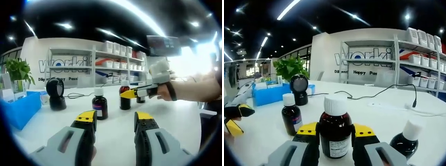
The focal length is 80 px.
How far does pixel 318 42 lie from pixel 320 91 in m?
3.070

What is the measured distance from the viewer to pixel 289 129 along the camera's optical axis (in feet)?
0.466

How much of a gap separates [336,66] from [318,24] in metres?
1.841

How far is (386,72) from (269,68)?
734.7 cm

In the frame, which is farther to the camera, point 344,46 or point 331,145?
point 344,46

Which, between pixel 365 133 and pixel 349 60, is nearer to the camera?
pixel 365 133

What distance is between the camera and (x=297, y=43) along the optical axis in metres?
4.062

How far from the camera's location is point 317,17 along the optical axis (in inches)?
80.95

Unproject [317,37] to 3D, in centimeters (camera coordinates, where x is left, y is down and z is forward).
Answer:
(75.3, -196.8, 307.5)

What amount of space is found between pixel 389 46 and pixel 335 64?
1992 mm

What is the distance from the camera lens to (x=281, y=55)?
5.608 meters

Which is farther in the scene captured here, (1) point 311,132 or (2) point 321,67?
(2) point 321,67

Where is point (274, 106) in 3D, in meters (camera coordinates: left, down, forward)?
(0.275, 0.105, 0.279)

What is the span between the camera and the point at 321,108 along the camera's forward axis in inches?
12.48

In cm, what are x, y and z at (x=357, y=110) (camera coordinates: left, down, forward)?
(-9.1, 10.8, 30.4)

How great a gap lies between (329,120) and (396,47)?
7.033ft

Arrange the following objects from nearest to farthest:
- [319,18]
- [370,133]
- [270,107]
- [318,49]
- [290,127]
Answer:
1. [370,133]
2. [290,127]
3. [270,107]
4. [319,18]
5. [318,49]

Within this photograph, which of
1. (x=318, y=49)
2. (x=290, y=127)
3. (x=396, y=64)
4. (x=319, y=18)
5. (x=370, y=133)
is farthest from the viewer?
(x=318, y=49)

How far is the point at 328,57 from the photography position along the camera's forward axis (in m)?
3.086

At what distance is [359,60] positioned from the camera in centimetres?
207.8

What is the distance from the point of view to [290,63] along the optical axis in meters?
0.632

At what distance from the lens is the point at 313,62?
3.257 m

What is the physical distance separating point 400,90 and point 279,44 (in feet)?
19.115
